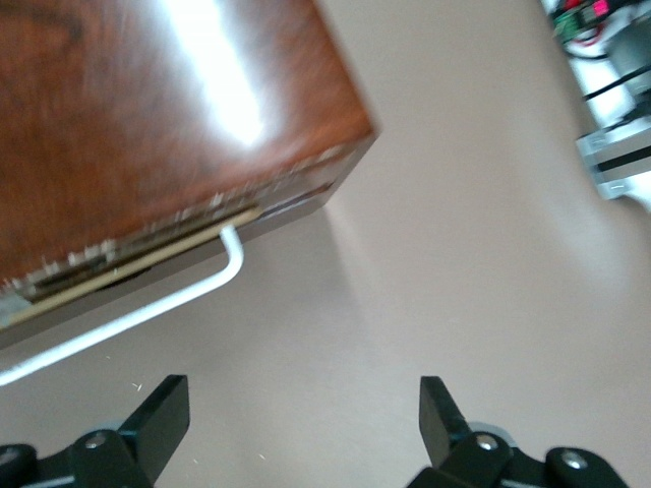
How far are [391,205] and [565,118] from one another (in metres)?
0.244

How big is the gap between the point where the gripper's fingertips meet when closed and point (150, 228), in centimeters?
10.5

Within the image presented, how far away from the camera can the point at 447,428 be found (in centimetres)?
11.6

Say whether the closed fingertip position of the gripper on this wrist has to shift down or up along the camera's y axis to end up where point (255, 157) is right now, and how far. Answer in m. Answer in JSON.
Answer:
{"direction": "up", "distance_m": 0.107}

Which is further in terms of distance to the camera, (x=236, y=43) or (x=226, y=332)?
(x=226, y=332)

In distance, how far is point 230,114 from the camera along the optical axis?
7.62 inches

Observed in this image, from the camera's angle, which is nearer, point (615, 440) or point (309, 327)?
point (309, 327)

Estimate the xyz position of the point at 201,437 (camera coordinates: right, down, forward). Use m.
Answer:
(-0.121, 0.180, 0.373)

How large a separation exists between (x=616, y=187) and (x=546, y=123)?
0.107 meters

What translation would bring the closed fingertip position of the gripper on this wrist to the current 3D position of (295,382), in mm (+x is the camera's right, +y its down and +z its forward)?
(-23, 71, 227)

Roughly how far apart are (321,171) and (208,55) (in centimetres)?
8.1

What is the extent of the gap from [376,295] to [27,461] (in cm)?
33.8

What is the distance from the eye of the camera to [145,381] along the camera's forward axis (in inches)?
14.57

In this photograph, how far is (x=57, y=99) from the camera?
0.182 metres

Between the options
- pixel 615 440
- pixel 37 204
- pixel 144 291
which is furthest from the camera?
pixel 615 440

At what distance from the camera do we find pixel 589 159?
17.81 inches

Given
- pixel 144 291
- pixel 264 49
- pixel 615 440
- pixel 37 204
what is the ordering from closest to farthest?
pixel 37 204 < pixel 264 49 < pixel 144 291 < pixel 615 440

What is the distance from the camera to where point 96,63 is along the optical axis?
7.33 inches

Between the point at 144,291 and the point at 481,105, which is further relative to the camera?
the point at 481,105

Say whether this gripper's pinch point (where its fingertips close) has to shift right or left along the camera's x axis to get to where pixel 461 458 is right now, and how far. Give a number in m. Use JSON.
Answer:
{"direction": "right", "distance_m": 0.044}

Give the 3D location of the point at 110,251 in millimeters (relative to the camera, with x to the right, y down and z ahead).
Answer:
(-103, 2, 186)

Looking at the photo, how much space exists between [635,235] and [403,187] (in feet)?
0.954

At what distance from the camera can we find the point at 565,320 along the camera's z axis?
0.441 meters

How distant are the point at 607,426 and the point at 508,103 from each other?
0.383 meters

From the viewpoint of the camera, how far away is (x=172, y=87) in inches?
7.50

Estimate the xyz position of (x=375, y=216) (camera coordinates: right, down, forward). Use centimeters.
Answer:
(5.0, -3.4, 41.9)

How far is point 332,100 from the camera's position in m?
0.201
